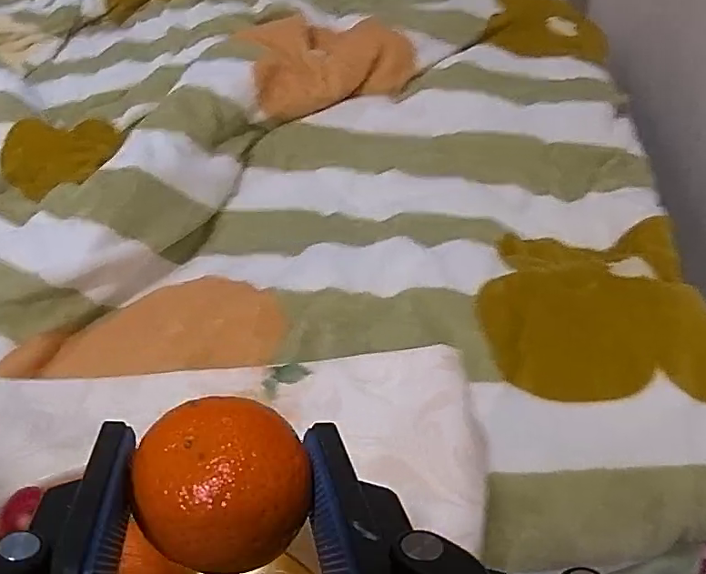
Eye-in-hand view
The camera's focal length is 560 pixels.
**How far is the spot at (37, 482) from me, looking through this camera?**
210 mm.

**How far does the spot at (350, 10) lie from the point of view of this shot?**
787 mm.

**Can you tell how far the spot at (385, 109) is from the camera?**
657 mm.

